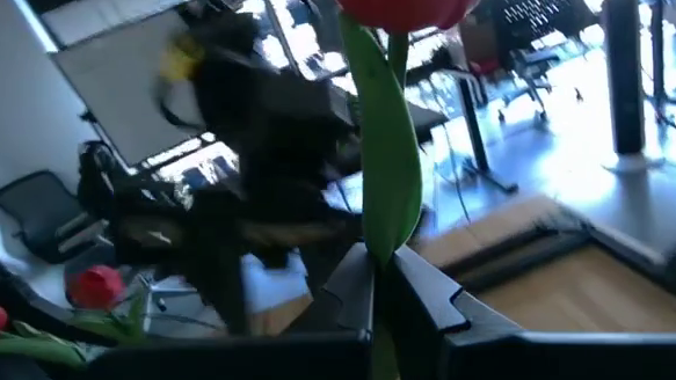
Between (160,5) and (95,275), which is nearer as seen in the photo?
(95,275)

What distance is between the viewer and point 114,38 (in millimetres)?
2709

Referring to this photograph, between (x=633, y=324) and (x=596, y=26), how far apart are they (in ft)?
7.207

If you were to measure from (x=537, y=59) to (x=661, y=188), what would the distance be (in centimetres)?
163.9

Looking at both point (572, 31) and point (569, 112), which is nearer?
point (572, 31)

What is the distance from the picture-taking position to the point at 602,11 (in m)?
1.836

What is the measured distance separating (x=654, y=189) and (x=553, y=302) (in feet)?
6.282

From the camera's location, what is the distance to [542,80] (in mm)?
3189

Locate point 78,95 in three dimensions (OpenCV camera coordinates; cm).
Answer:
(-184.4, -67.1, 274.1)

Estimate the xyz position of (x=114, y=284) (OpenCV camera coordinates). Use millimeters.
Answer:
(-183, 78, 313)

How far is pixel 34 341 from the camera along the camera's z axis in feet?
1.193

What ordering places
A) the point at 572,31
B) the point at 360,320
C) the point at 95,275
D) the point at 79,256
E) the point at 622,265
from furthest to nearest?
the point at 79,256
the point at 572,31
the point at 622,265
the point at 95,275
the point at 360,320

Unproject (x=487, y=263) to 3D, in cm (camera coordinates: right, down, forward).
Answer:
(23.2, 11.4, 57.2)

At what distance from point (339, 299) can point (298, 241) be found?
0.157 meters

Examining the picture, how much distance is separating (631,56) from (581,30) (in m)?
0.290

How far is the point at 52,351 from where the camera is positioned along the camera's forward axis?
0.376 m

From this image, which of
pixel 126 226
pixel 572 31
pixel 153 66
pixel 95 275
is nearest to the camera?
pixel 126 226

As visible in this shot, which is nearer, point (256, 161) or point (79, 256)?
point (256, 161)

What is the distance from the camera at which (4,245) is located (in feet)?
9.178

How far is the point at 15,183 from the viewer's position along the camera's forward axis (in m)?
3.011

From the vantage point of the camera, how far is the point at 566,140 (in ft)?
8.575

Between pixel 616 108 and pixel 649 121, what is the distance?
23.50 inches

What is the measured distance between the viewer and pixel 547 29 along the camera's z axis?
1.994m
